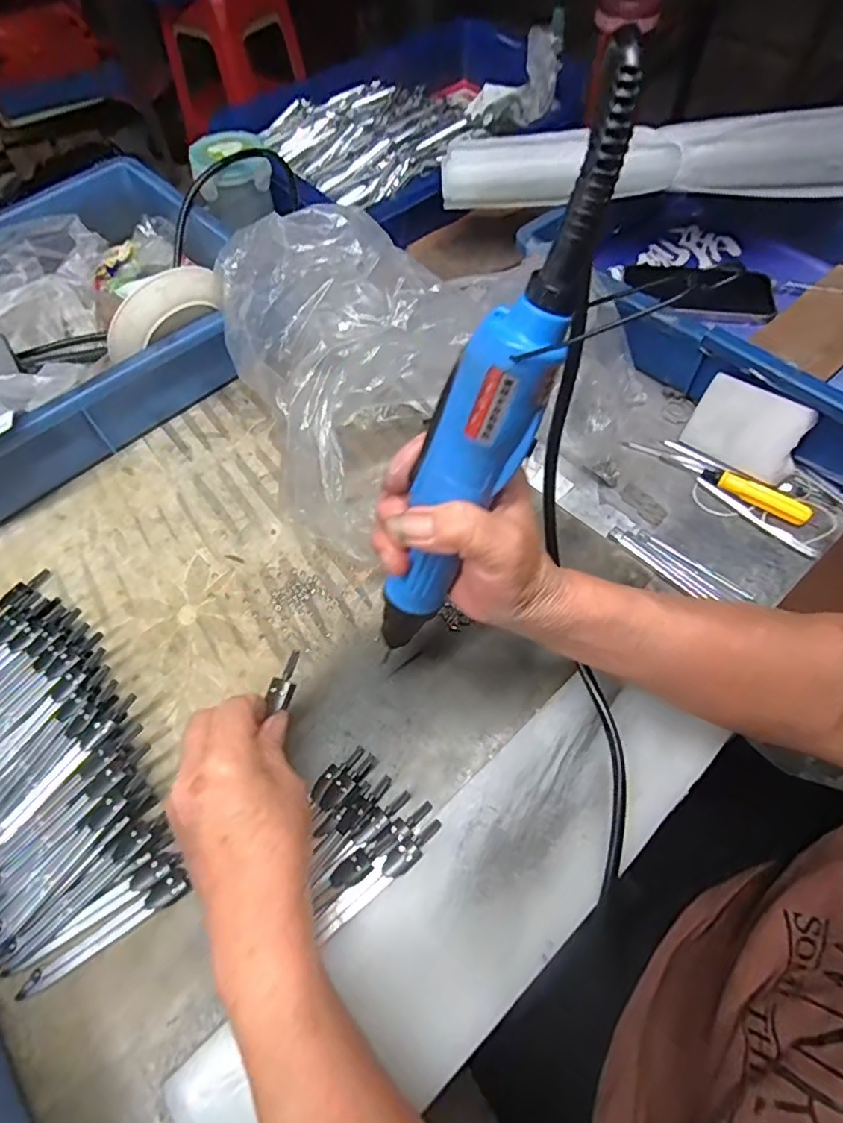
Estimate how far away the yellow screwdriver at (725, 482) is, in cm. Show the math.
Edges: (630, 442), (809, 522)
True span across the view ~ 16.2 cm
Span in pixels = sqrt((809 - 630)**2 + (522 - 442)**2) = 196 px
Focal length ~ 560 px
Depth = focal length * true span / span in pixels = 560 * 16.2 / 196 = 46.3 cm
